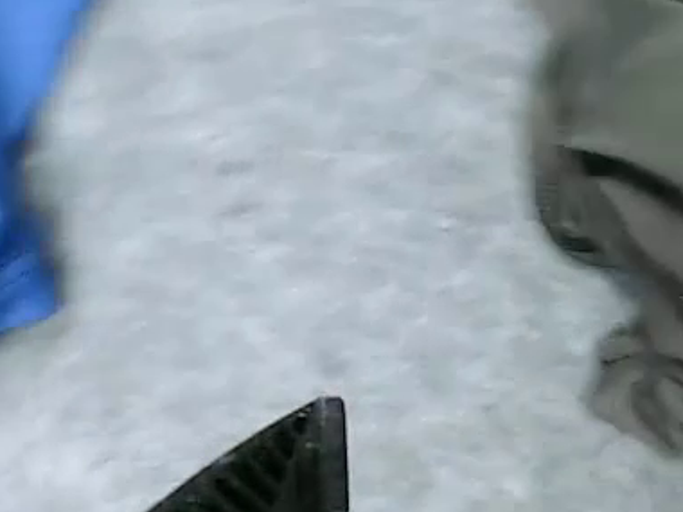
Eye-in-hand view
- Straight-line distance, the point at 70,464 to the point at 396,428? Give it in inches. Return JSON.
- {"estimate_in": 4.5}
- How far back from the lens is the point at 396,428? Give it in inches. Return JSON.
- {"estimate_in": 11.1}
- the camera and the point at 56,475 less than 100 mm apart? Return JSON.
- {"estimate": false}
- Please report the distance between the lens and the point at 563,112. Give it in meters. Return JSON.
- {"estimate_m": 0.268}
